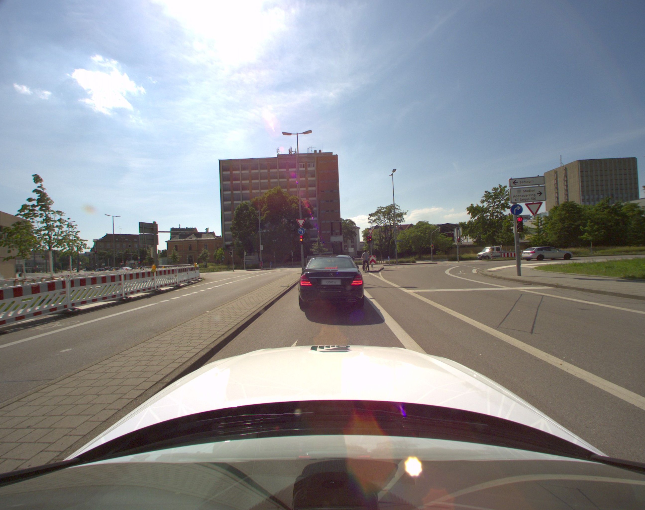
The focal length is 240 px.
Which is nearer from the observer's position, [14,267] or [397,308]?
[397,308]

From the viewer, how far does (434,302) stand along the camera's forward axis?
7290 mm

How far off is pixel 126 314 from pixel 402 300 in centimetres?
846

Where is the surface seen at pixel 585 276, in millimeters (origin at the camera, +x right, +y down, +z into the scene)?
(11909, 1047, 11139)

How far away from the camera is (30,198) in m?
11.1

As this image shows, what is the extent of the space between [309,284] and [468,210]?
191 feet

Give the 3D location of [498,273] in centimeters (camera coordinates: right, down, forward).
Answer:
(1039, 120, 1460)

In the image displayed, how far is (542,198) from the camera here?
12.6 meters

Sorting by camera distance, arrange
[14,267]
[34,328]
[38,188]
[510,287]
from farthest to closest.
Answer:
[14,267]
[38,188]
[510,287]
[34,328]

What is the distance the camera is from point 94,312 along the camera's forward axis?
8034mm

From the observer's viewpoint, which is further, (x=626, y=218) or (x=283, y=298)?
(x=626, y=218)

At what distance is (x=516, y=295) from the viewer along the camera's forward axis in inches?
322

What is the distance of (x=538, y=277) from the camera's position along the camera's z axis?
1198 centimetres

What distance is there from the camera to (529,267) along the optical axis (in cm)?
1652

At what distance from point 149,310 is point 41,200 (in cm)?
983

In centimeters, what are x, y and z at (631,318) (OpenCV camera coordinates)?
(660, 139, 523)

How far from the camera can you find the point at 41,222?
464 inches

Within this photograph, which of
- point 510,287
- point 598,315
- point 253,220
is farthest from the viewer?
point 253,220

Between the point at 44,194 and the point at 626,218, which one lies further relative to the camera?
the point at 626,218

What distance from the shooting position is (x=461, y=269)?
64.0 ft

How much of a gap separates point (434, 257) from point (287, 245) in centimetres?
3352

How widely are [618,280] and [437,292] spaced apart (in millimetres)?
7650

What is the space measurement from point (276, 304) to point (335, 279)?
91.3 inches
